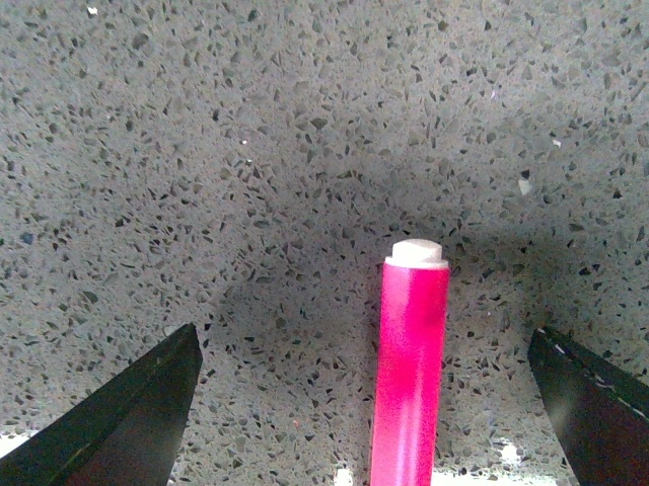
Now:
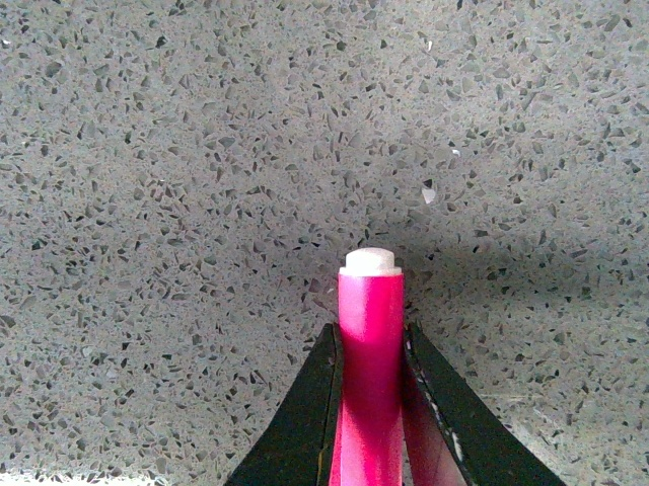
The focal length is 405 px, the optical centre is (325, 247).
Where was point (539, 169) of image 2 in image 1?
[643, 164]
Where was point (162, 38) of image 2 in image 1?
[254, 12]
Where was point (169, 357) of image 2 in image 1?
[252, 340]
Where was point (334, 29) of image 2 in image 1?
[436, 8]
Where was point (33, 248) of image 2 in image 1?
[117, 225]
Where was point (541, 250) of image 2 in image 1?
[637, 247]
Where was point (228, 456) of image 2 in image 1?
[307, 438]
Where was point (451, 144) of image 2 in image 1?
[552, 134]
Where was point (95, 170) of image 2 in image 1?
[181, 148]
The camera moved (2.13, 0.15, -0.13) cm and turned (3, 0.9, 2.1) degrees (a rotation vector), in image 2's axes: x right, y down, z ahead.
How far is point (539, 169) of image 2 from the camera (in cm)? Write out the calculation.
Match in image 1: (643, 164)
Lens distortion: small
Corrected for the turn = (643, 164) rotated by (-3, -0.9, -2.1) degrees = (627, 176)
Parallax in x = 627 - 539 = 88 px
Pixels from centre = 627 - 325 = 302 px
Depth = (focal length * move right - pixels from centre * move ahead) / parallax = (405 * 2.13 - 302 * (-0.13)) / 88 = (862.65 - (-39.26)) / 88 = 901.91 / 88 = 10.2 cm
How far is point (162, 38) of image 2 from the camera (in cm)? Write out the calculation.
Match in image 1: (254, 12)
Lens distortion: small
Corrected for the turn = (254, 12) rotated by (-3, -0.9, -2.1) degrees = (242, 42)
Parallax in x = 242 - 162 = 80 px
Pixels from centre = 242 - 325 = -83 px
Depth = (focal length * move right - pixels from centre * move ahead) / parallax = (405 * 2.13 - (-83) * (-0.13)) / 80 = (862.65 - 10.79) / 80 = 851.86 / 80 = 10.6 cm
